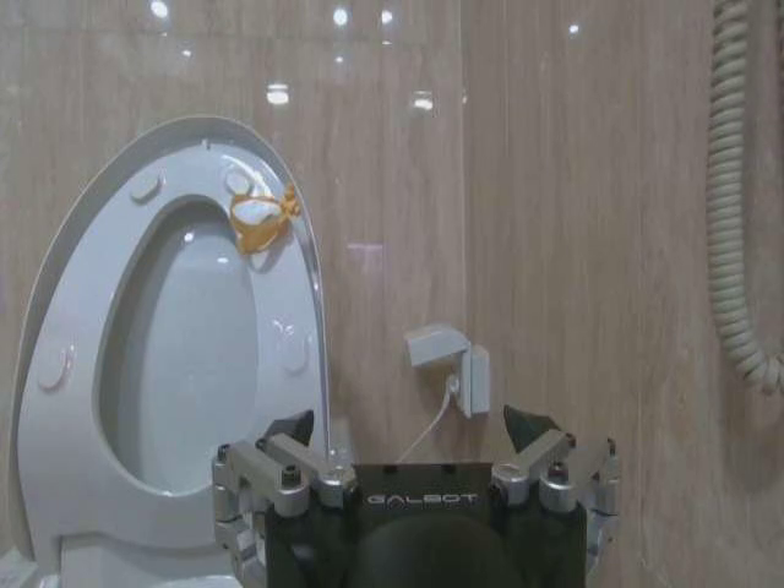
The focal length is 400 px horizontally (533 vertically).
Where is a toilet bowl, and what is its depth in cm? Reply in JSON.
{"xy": [169, 342], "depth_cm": 56.2}
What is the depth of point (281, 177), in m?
0.587
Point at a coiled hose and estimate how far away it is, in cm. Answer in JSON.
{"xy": [761, 370], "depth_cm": 24.7}
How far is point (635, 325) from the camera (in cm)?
35.4
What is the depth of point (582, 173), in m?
0.434
